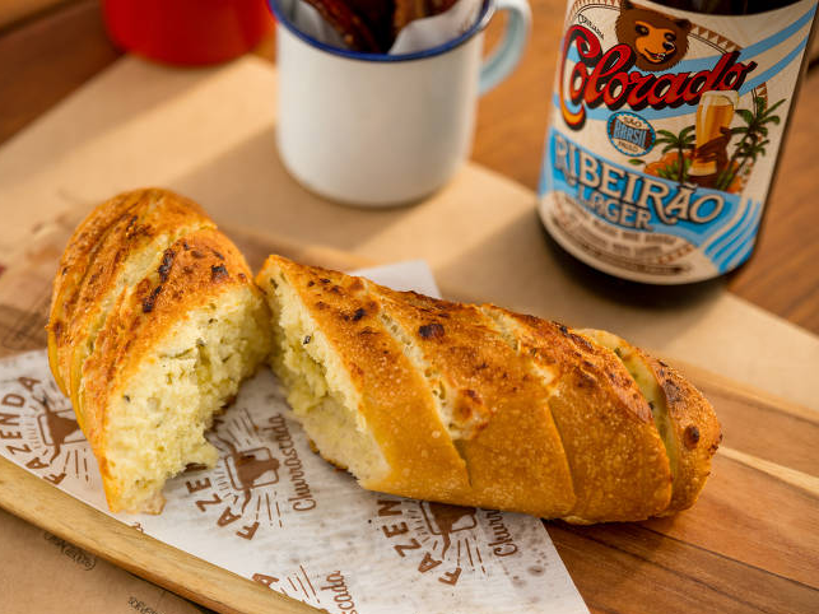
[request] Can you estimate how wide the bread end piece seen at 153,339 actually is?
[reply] 0.060 m
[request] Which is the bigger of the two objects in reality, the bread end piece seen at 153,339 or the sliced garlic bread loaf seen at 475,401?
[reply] the sliced garlic bread loaf
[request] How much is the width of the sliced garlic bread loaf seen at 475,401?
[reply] 0.053 m
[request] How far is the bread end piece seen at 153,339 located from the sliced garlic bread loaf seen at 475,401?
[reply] 0.088 m
